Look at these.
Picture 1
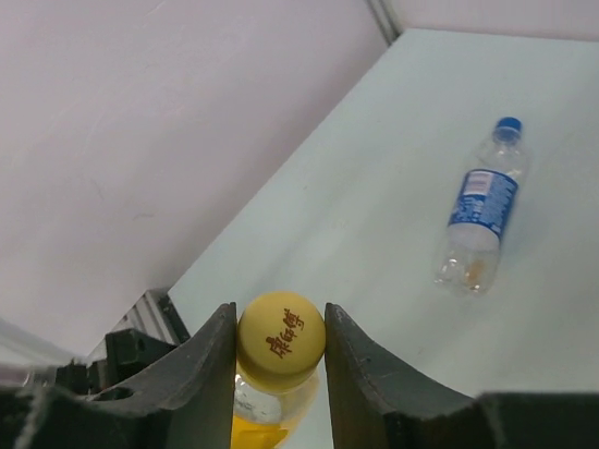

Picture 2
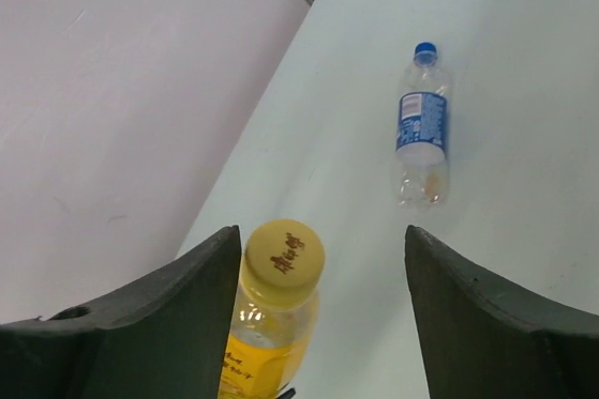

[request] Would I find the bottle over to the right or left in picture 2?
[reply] Right.
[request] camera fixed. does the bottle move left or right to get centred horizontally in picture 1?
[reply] Left.
